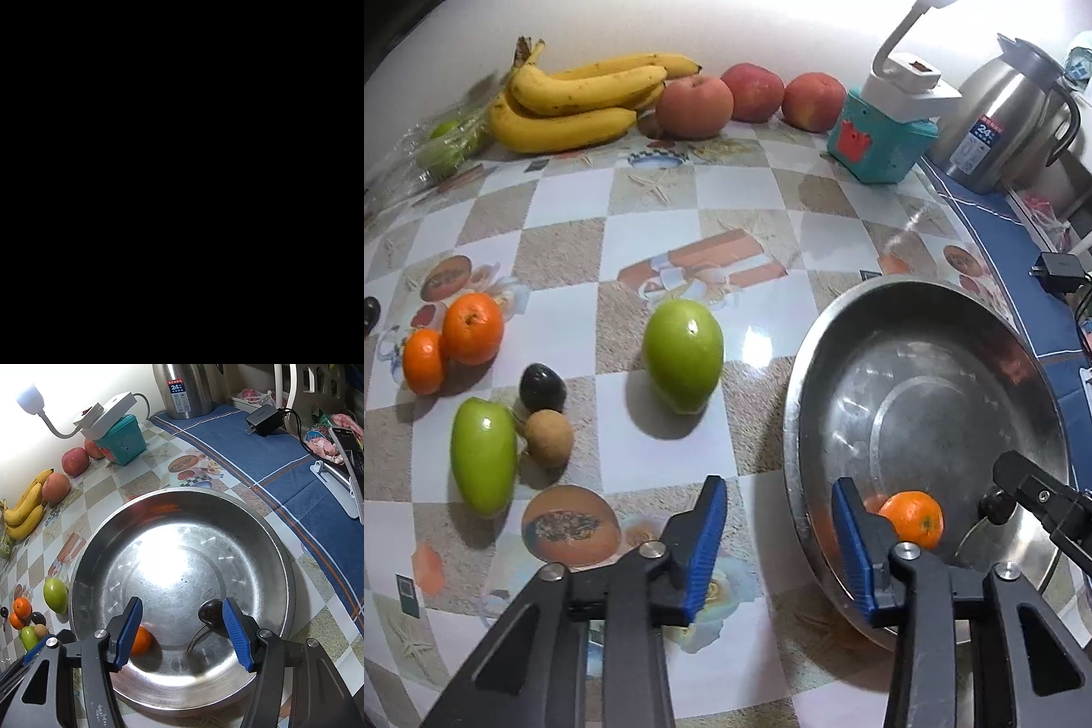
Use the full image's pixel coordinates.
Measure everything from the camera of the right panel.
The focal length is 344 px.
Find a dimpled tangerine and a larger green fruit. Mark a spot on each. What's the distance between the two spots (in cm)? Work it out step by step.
Dimpled tangerine: at (911, 519), depth ~ 15.1 cm
Larger green fruit: at (684, 354), depth ~ 14.3 cm
Offset across the image ~ 13.1 cm
Depth offset = 15.1 - 14.3 = 0.8 cm
Total distance = sqrt(offset across the image**2 + depth offset**2) = sqrt(13.1**2 + 0.8**2) = 13.1 cm
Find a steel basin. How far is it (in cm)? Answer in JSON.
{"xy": [888, 314], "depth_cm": 20.4}
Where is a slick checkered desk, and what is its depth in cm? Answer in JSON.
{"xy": [562, 246], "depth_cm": 18.1}
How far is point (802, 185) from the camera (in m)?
0.257
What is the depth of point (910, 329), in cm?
22.0
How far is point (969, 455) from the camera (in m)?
0.205
